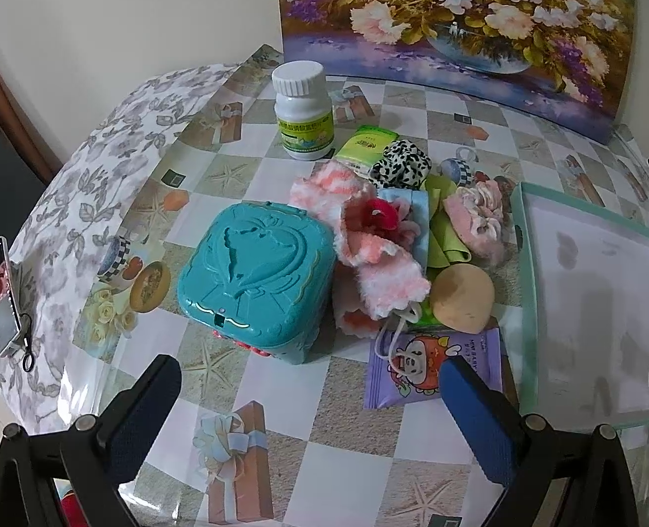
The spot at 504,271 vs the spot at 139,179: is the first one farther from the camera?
No.
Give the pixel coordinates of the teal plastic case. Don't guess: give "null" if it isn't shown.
255,272
